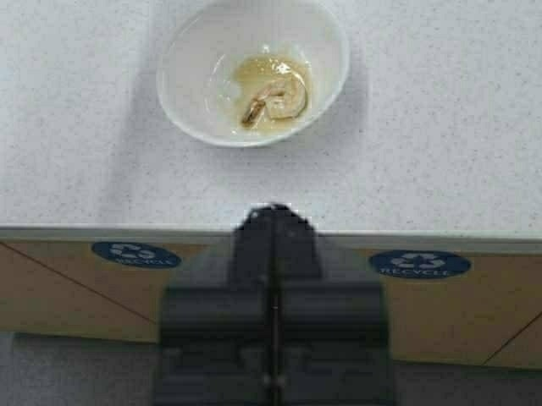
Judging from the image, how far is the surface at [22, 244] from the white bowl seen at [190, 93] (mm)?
274 mm

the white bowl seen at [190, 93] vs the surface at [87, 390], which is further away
The surface at [87, 390]

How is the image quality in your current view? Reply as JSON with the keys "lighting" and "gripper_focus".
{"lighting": "bright on the countertop, dimmer below it", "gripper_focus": "blurry"}

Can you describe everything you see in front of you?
A white bowl holding what looks like a single cooked shrimp in a little yellowish liquid sits on a pale speckled countertop. Below the counter's edge are tan panels with two blue oval recycling stickers, and a grey floor shows at the bottom. My dark gripper reaches up into the lower middle of the view.

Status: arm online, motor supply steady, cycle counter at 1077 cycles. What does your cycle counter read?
My cycle counter reads 1077 cycles.

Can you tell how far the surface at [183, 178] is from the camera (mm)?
433 mm

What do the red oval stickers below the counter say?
The oval stickers are blue, not red, and they say "RECYCLE".

